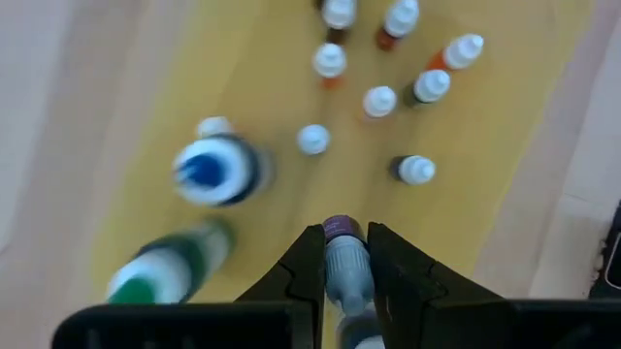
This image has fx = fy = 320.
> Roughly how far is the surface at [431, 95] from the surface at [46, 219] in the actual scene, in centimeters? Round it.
29
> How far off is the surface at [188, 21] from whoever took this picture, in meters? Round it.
0.23
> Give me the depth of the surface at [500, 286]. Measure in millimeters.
238
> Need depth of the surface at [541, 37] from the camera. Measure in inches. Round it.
9
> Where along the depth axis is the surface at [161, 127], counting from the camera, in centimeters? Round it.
23
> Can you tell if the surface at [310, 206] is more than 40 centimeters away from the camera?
no
